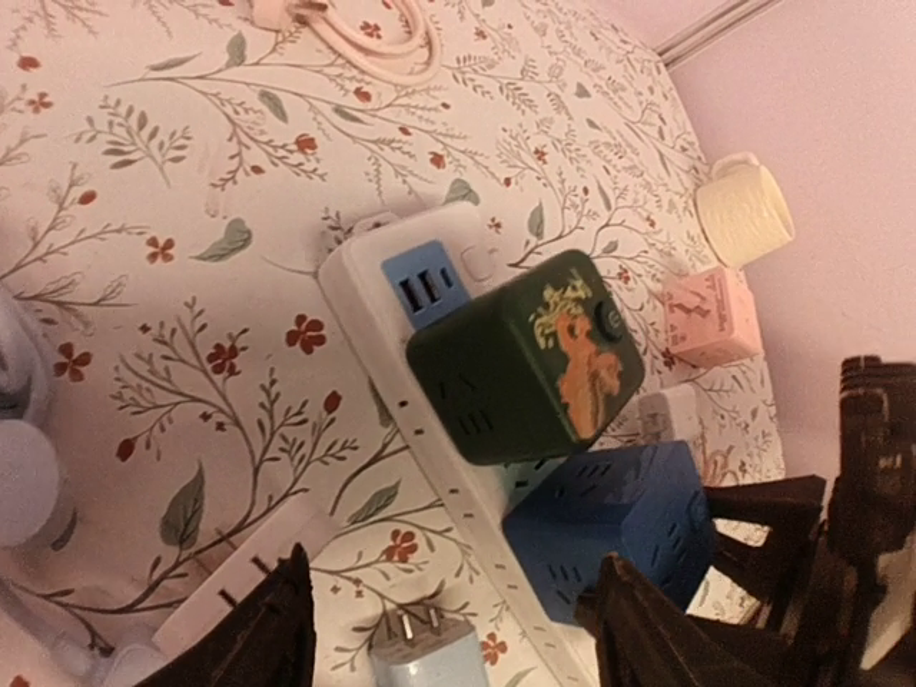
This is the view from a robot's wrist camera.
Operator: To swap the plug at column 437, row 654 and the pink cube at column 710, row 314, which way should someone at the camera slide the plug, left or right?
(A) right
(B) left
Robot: A
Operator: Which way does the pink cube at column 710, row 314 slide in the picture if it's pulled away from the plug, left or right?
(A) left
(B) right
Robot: B
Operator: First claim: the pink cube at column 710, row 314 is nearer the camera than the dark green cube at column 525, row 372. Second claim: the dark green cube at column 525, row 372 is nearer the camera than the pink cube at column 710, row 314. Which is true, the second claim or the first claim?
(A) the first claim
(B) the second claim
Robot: B
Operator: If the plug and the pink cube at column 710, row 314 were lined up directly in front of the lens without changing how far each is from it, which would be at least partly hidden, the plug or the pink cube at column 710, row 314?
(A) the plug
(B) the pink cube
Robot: B
